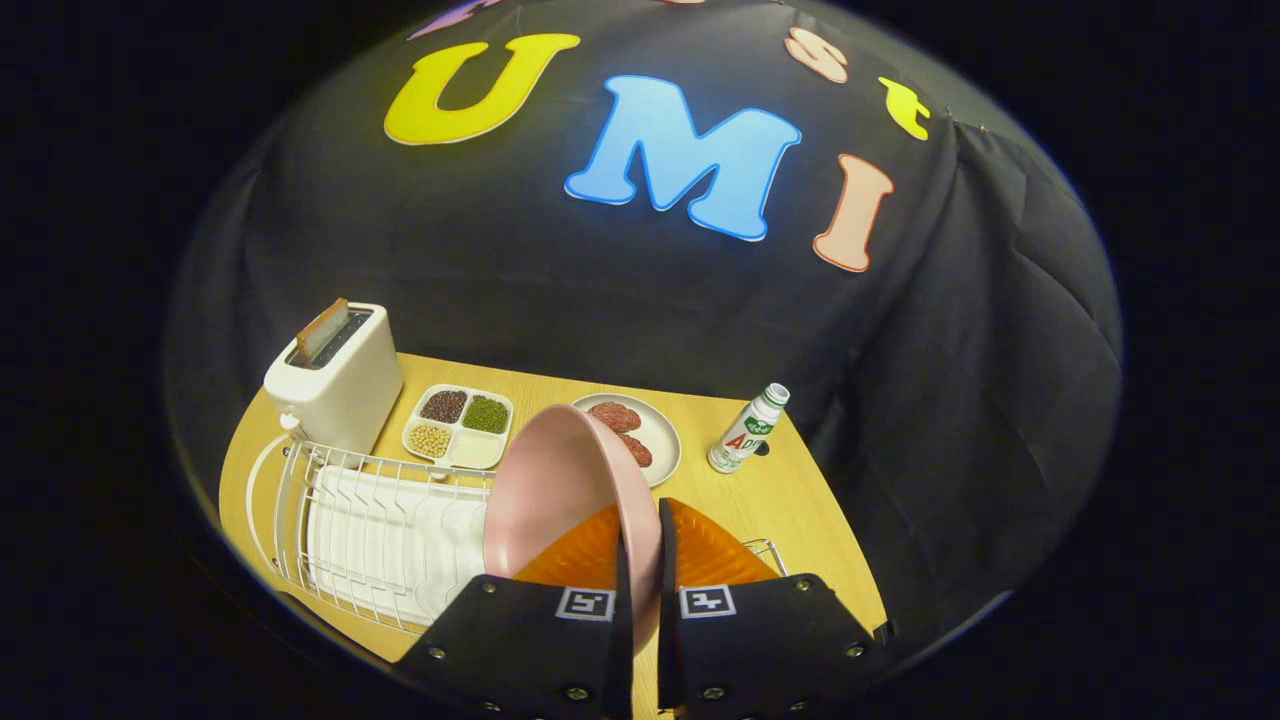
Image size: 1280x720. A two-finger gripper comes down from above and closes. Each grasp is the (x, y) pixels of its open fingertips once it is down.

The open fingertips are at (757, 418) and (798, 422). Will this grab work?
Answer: No

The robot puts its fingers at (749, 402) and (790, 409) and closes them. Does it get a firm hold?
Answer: Yes

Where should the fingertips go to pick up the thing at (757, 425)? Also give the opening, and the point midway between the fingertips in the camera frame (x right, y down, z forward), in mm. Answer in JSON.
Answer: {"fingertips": [[750, 395], [785, 416]], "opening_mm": 63, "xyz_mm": [174, 55, 456]}

